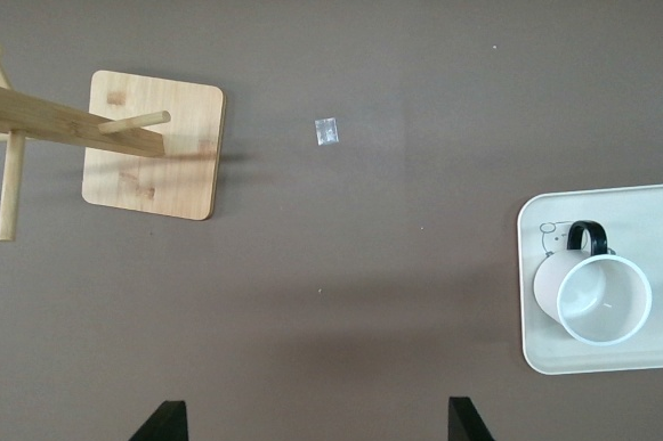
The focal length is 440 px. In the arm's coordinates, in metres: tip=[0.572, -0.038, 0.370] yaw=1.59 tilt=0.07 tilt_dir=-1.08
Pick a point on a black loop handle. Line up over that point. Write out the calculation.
Black loop handle: pixel (599, 243)
Going straight down, the gripper lands at: (358, 256)
Error right in the image ≈ 0.253 m
Error up in the image ≈ 0.021 m
Image right, in the arm's axes = (cos(yaw), sin(yaw)) = (cos(1.59), sin(1.59)) = (-0.019, 1.000)
Image up, in the arm's axes = (-sin(yaw), cos(yaw)) = (-1.000, -0.019)
Move = error right * image right + error up * image up = 0.253 * (-0.019, 1.000) + 0.021 * (-1.000, -0.019) = (-0.026, 0.253) m
Target = tip + move = (0.572, -0.038) + (-0.026, 0.253) = (0.546, 0.215) m
Distance to move = sqrt((-0.026)^2 + 0.253^2) = 0.254 m
Lined up before moving (within 0.02 m)? 0.254 >= 0.02, so no
